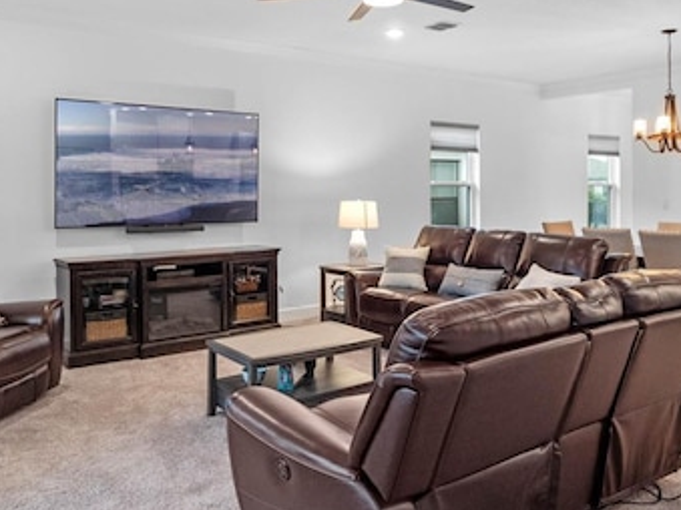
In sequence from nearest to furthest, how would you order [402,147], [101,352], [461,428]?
[461,428] → [101,352] → [402,147]

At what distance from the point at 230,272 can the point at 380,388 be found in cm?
405

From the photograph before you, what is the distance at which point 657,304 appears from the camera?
2.70m

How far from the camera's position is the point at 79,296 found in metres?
5.28

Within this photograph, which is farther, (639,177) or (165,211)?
(639,177)

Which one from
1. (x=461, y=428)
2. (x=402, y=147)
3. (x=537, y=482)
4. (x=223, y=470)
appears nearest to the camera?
(x=461, y=428)

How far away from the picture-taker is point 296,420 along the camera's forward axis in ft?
7.90

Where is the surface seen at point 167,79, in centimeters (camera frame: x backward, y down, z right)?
(-607, -154, -150)

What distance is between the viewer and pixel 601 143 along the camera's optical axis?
32.5ft

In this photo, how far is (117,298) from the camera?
5.47 meters

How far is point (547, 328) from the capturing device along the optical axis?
2341 mm

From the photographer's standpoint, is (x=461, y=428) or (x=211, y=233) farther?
(x=211, y=233)

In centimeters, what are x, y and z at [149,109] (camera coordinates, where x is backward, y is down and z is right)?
(-586, -123, -160)

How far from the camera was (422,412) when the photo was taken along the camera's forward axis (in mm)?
2004

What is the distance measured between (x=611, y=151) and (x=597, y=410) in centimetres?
819

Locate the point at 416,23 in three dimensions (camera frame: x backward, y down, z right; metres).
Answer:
(-5.77, -1.94, 0.64)

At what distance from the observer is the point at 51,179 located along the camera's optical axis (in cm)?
555

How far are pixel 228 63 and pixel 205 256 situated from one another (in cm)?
185

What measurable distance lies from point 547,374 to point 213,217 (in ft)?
14.5

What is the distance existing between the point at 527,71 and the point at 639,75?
126 centimetres

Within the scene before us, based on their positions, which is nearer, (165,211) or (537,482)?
(537,482)

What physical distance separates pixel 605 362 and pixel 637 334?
0.61 feet

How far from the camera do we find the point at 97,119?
561 centimetres
